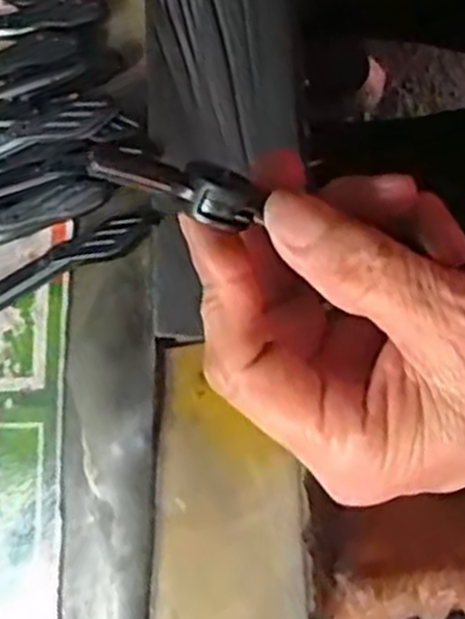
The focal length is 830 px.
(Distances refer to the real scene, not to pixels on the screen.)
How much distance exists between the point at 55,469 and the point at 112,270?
6.5 centimetres

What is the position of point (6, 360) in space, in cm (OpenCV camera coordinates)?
(-7.4, 1.5, 29.4)

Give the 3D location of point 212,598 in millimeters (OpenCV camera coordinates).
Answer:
(-5, 88, 280)

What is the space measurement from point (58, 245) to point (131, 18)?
0.084 meters

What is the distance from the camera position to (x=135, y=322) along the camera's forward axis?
28.4cm

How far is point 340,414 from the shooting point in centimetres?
21.0

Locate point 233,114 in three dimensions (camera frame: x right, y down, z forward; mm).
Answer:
(0, -66, 274)

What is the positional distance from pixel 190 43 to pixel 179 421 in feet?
0.414

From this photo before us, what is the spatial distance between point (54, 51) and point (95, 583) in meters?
0.173

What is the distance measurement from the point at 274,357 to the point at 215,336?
0.62 inches

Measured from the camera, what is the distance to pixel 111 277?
0.287 metres

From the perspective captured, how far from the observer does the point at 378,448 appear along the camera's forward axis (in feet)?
0.680

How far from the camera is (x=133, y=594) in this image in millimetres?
283

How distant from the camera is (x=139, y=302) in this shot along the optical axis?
11.23 inches

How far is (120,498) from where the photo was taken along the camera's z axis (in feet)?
0.931

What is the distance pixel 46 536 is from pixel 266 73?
0.166m

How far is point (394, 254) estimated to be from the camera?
205mm

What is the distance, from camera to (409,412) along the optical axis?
8.21 inches
